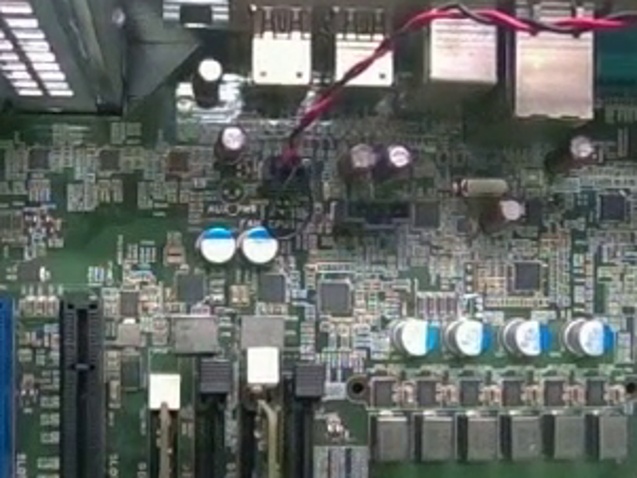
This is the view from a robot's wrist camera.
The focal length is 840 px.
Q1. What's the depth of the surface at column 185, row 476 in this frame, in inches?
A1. Roughly 7.3 inches from the viewpoint.

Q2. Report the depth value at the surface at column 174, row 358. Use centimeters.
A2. I'd say 18.8 centimeters.

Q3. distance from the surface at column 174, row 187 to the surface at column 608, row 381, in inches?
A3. Around 4.4 inches, point to point.

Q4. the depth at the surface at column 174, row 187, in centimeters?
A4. Somewhere near 19.2 centimeters.

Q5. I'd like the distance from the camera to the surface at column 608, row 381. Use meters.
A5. Maybe 0.206 meters.

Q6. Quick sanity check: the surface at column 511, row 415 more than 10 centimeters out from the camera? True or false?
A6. True

